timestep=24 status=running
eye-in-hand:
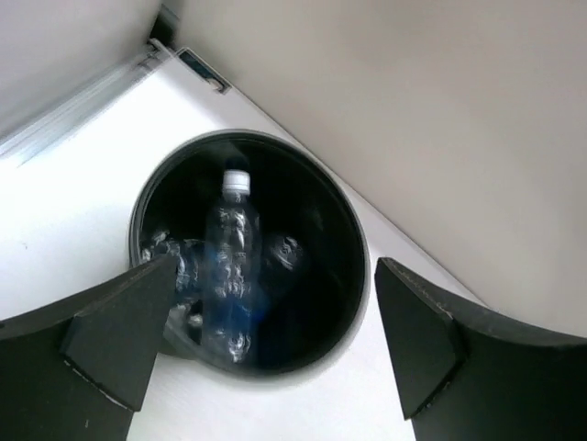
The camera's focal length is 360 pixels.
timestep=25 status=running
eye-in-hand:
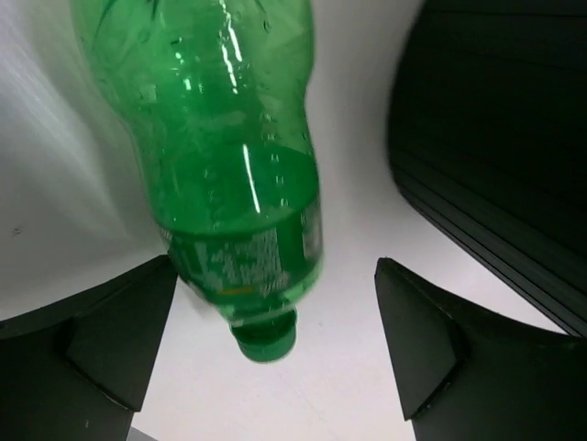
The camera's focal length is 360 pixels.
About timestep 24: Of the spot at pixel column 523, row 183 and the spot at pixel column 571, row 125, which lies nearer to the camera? the spot at pixel column 571, row 125
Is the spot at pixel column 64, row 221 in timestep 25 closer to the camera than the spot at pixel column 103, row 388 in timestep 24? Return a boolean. false
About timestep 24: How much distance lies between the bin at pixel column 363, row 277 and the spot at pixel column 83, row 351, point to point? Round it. 32 centimetres
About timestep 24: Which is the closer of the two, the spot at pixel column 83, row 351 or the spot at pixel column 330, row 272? the spot at pixel column 83, row 351
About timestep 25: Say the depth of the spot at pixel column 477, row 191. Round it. 14 centimetres
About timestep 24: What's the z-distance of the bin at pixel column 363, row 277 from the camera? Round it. 38 centimetres
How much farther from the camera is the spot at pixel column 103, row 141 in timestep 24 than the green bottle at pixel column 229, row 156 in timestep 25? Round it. 46 centimetres
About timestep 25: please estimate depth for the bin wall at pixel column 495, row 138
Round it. 13 centimetres
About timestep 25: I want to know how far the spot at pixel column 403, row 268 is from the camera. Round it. 13 centimetres
